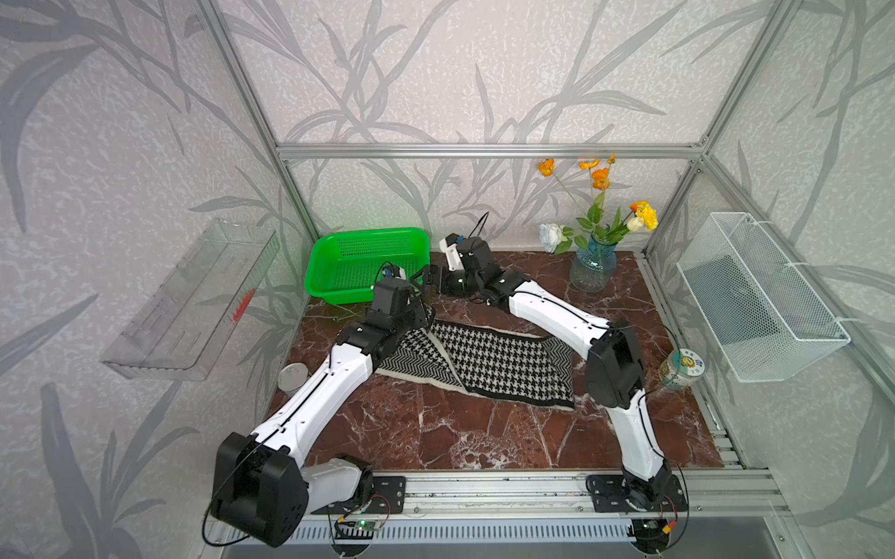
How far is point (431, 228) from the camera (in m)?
1.21
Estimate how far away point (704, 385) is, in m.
0.96
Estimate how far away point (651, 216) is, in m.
0.91
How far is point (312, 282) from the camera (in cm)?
105.2
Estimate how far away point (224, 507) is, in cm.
41.6
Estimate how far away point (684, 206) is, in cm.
108.6
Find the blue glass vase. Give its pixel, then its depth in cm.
(592, 267), 103.5 cm
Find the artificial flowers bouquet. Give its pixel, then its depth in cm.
(597, 222), 94.1 cm
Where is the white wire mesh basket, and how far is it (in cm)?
(721, 266), 94.4 cm
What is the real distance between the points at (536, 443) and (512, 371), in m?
0.18
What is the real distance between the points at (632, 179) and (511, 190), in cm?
37.6
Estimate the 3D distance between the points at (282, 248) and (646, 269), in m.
1.21
